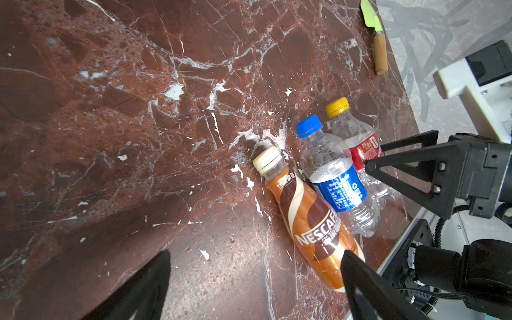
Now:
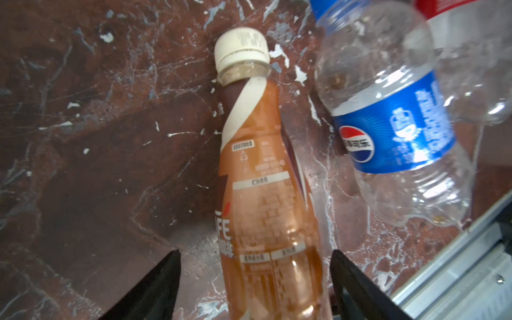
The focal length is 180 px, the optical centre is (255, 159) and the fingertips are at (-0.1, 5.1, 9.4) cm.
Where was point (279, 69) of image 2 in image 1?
[237, 179]
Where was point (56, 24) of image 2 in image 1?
[88, 148]
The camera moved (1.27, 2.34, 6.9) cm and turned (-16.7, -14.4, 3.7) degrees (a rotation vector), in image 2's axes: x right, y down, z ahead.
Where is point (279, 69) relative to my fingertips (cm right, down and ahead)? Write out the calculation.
Same point in image 1: (237, 179)
Lens distortion: small, but non-square pixels can throw off triangulation
Estimated depth ≈ 13.4 cm
Right of the camera ≈ 1.8 cm
Down from the camera ≈ -6.3 cm
Offset = (right, down, depth) − fingertips = (1.8, -6.3, 13.4) − (-0.1, 5.1, 9.4) = (1.9, -11.4, 4.0) cm
Between the fingers? no
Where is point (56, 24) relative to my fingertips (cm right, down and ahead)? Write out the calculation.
Same point in image 1: (88, 148)
Lens distortion: small
With the camera's turn undone = (88, 148) rotated by (16.7, 14.4, -3.7) degrees = (150, 108)
Parallax in x = 150 − 56 = 94 px
Pixels from centre = 150 − 255 = -105 px
Depth = (focal length × move right − pixels from centre × move ahead) / parallax = (180 × 1.27 − (-105) × 6.9) / 94 = (228.6 − (-724.5)) / 94 = 953.1 / 94 = 10.1 cm
Right of the camera ≈ -11.2 cm
Down from the camera ≈ -7.1 cm
Offset = (right, down, depth) − fingertips = (-11.2, -7.1, 10.1) − (-0.1, 5.1, 9.4) = (-11.1, -12.2, 0.7) cm
Between the fingers? no
